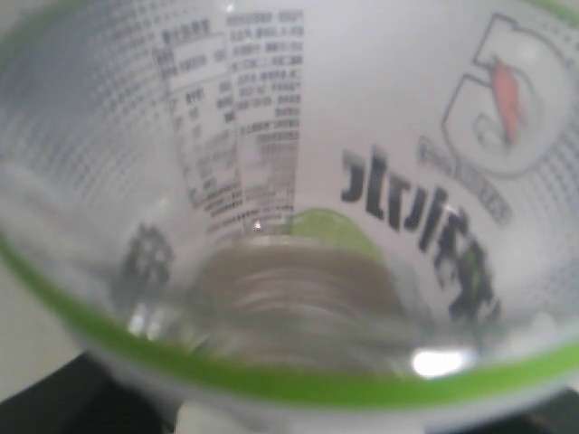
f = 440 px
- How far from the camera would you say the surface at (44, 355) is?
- 0.17 m
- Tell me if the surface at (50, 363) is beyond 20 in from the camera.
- No
